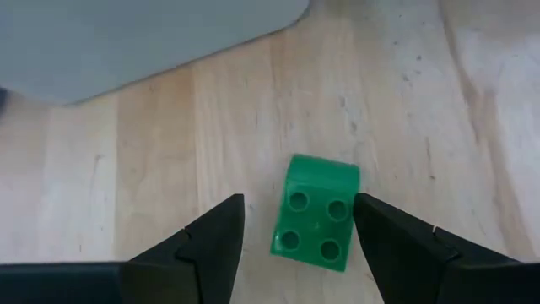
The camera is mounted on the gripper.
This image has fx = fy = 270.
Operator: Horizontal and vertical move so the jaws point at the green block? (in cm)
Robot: right 0.8 cm; down 1.3 cm
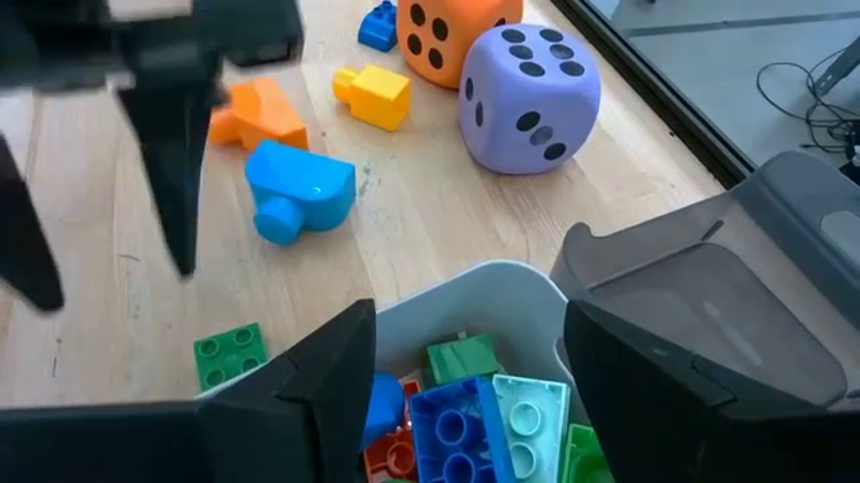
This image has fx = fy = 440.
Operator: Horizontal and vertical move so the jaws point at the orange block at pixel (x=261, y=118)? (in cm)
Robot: left 12.4 cm; up 3.3 cm
